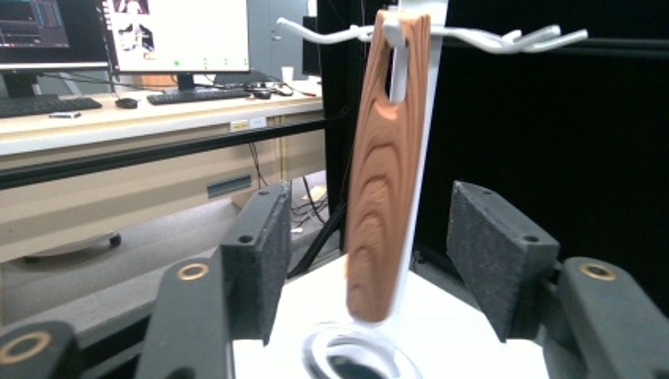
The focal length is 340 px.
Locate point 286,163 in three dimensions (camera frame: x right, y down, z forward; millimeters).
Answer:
(-262, -143, 1858)

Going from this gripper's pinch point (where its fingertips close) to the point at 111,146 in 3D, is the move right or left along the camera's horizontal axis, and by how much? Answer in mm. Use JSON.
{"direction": "left", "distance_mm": 817}

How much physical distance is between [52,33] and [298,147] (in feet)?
3.715

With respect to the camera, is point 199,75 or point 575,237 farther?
point 199,75

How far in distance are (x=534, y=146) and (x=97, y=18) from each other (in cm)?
174.4

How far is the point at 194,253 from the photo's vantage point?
6.018 ft

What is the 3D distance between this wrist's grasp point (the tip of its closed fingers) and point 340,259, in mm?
590

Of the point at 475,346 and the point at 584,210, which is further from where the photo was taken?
the point at 584,210

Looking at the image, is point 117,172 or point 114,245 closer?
point 117,172

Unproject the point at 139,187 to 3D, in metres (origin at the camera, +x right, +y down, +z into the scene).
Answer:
(-0.798, -0.011, 1.393)

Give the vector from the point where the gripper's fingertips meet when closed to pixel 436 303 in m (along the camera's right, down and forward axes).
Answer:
(0.162, 0.185, 0.463)

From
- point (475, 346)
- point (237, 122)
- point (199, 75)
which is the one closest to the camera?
point (475, 346)

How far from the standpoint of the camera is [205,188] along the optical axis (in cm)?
159.6

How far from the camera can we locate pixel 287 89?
1972 mm

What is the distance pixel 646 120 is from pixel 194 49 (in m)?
1.785

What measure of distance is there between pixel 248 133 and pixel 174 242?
1.047 metres

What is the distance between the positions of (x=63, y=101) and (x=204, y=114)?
0.560 metres

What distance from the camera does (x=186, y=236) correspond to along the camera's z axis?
199.1 centimetres

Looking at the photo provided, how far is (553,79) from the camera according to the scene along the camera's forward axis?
95.3 centimetres

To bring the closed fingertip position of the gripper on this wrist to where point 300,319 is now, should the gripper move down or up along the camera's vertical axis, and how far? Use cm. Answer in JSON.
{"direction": "down", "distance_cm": 19.7}

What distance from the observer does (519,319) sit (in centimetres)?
7.6

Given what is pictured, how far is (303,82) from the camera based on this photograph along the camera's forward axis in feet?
7.220

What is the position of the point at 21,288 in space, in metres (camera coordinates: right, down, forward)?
(-1.433, 0.449, 1.556)

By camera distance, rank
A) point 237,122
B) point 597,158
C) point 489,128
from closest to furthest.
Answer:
point 597,158 → point 489,128 → point 237,122

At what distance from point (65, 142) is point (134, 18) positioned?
2.353ft

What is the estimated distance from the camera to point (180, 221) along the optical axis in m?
2.136

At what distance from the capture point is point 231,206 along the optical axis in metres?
2.348
